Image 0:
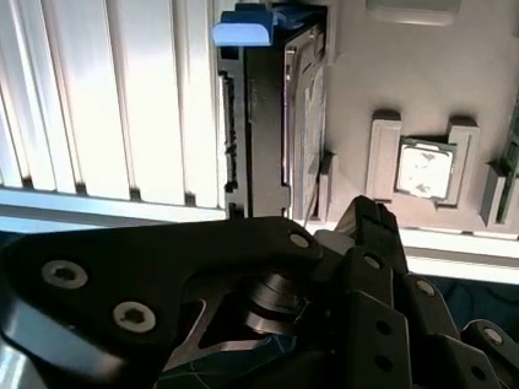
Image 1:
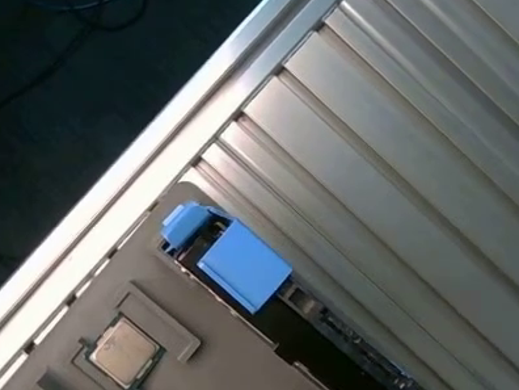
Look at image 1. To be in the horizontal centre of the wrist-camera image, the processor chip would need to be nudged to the right.
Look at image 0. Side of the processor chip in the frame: right.
